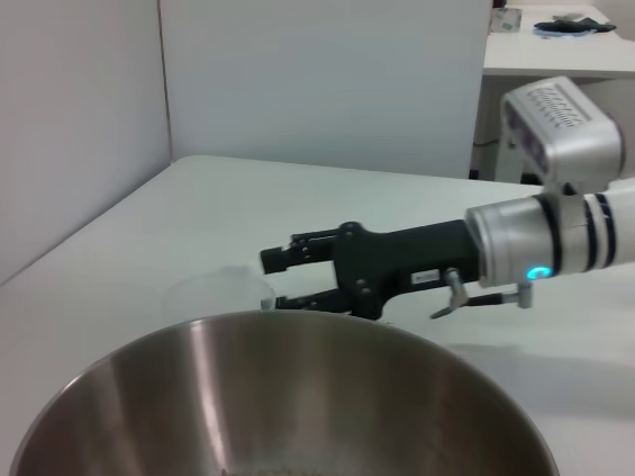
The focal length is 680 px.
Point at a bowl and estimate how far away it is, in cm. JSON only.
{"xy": [239, 393], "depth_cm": 39.0}
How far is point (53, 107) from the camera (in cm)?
63.4
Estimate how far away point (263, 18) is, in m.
0.809
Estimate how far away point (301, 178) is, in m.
0.816
